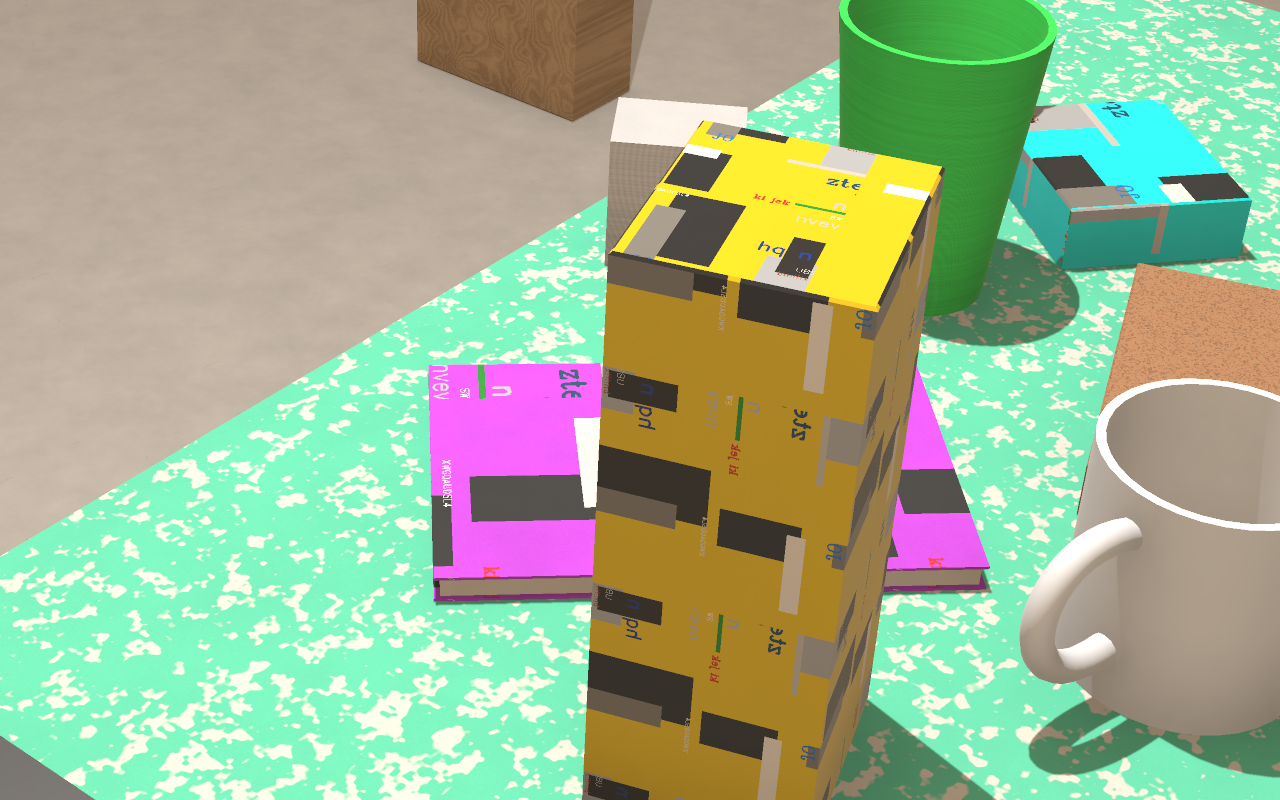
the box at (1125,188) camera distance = 85.0 cm
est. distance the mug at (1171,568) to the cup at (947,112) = 21.9 cm
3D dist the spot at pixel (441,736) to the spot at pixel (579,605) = 7.2 cm
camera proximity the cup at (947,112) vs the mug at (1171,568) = the mug
